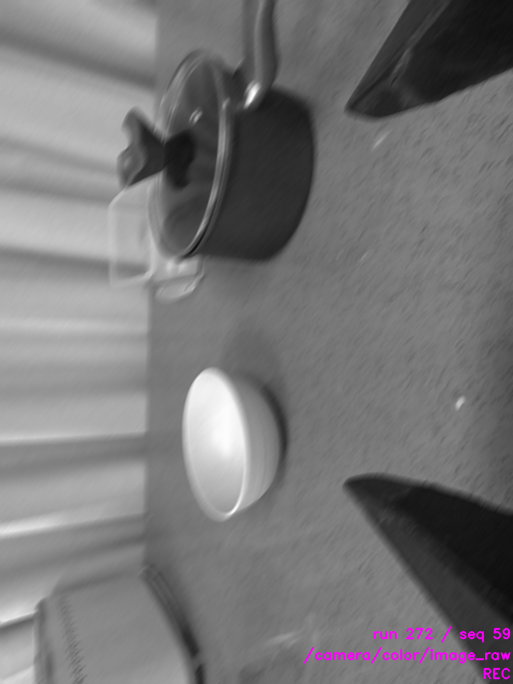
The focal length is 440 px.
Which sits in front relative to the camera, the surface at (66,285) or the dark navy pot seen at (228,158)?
dark navy pot seen at (228,158)

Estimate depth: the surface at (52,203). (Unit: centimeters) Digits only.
65.3

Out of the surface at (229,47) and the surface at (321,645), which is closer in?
surface at (321,645)

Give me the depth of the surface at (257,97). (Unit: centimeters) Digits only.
31.2

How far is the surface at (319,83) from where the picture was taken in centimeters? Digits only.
34.9

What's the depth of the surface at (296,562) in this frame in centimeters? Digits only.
37.8

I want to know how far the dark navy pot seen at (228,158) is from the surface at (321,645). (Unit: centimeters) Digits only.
38.5

